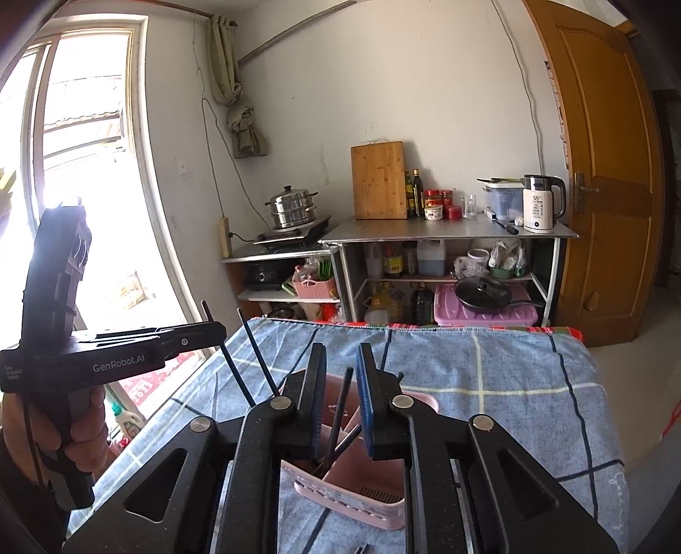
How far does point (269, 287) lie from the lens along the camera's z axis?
4.941 feet

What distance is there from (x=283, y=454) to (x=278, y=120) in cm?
179.0

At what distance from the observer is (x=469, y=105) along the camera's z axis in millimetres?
1030

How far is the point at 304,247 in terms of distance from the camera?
123.8 cm

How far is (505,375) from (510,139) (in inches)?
52.44

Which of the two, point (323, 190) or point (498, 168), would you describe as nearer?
point (498, 168)

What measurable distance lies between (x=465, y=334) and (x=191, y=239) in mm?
1325

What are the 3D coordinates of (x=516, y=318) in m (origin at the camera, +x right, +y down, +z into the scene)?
(0.813, 0.145, 0.992)

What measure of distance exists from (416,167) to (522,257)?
2.470 feet

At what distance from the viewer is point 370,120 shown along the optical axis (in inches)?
49.78

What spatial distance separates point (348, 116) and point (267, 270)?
3.371 feet

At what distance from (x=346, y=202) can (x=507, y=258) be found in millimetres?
991

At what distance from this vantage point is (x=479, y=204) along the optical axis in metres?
1.249

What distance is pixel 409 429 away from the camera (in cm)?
7.2

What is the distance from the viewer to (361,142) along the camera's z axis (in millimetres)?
1343

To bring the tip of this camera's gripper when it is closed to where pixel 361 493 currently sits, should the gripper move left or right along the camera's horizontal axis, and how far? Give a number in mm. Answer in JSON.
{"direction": "right", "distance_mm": 25}

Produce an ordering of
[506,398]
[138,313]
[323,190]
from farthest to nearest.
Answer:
1. [138,313]
2. [323,190]
3. [506,398]

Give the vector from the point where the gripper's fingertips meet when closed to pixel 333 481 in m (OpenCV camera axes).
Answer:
(-0.006, 0.144, 0.064)

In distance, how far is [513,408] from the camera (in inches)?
11.02

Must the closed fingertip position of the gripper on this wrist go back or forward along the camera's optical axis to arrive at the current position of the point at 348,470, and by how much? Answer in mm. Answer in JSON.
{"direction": "forward", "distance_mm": 81}

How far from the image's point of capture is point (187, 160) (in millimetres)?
1127

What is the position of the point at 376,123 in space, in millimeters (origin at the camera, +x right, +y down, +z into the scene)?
(210, -917, 1263)

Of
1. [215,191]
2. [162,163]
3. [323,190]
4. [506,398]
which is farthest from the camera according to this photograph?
[323,190]

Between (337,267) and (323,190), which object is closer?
(337,267)

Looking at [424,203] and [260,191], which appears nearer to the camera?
[424,203]

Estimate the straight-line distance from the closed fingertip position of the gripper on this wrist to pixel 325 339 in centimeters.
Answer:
40.4

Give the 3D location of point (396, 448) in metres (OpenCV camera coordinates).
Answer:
(0.018, 0.050, 0.069)
